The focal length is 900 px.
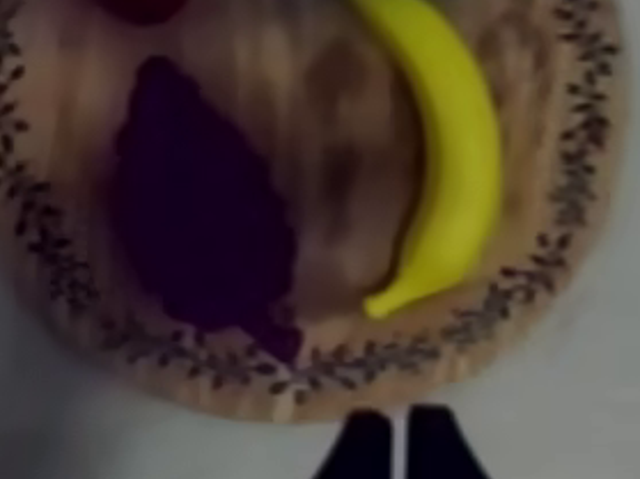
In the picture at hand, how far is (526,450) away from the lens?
0.398 metres

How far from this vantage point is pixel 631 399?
15.97 inches

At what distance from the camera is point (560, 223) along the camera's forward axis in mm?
387

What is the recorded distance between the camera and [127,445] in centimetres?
37.0

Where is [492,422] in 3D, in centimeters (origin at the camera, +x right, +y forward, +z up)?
(7.7, 39.4, -8.4)

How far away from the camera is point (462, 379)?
382 millimetres

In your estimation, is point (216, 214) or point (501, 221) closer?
point (216, 214)

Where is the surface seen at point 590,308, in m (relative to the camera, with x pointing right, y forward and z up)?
(0.124, 0.398, -0.032)

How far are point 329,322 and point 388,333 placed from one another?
26 millimetres

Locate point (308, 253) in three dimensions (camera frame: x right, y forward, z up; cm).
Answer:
(-0.5, 37.5, -0.6)

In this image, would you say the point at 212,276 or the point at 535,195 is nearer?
the point at 212,276

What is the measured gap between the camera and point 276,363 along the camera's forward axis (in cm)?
36.9

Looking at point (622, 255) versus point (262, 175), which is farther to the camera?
point (622, 255)

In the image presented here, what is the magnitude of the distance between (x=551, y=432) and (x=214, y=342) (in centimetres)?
16.2

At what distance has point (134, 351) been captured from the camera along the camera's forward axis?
0.360m

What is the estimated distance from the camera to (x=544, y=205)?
1.268 ft

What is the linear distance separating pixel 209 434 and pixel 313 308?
7.1 centimetres

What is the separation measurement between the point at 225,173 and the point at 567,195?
6.12 inches

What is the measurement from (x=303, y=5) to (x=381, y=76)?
0.148ft

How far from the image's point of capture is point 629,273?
1.314 ft

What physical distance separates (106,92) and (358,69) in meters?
0.107
